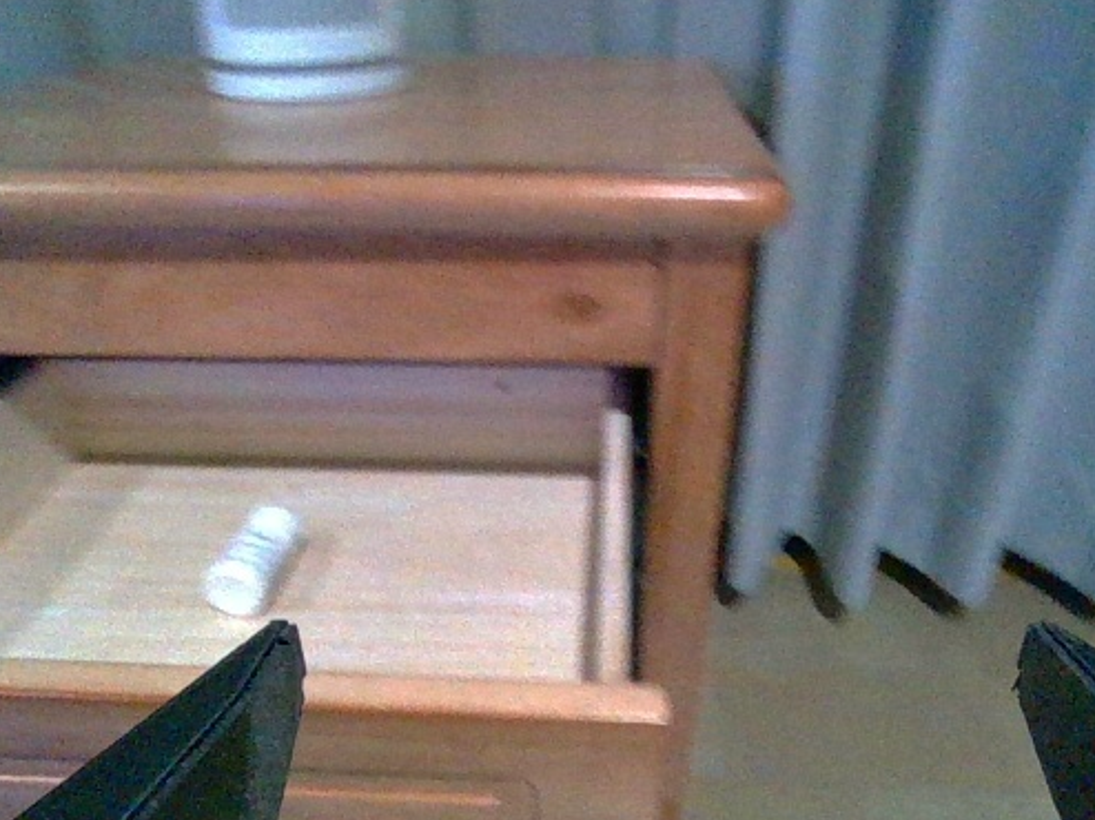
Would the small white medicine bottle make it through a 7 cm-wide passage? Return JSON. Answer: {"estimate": true}
